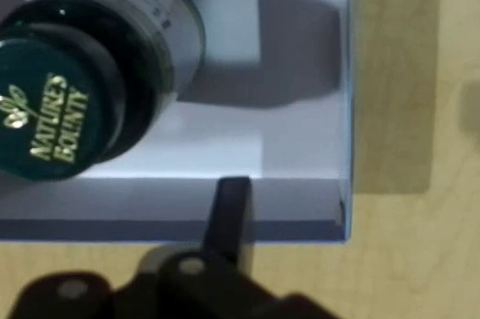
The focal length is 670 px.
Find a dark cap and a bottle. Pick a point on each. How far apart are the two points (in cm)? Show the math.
Dark cap: pixel (40, 83), depth ≈ 16.0 cm
Bottle: pixel (85, 63), depth ≈ 16.1 cm
Difference across the image ≈ 1.2 cm
Depth difference = 16.1 − 16.0 = 0.1 cm
Distance = √(difference across the image² + depth difference²) = √(1.2² + 0.1²) = 1.2 cm
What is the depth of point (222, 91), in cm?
27.2
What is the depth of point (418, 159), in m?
0.28
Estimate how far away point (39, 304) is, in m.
0.10
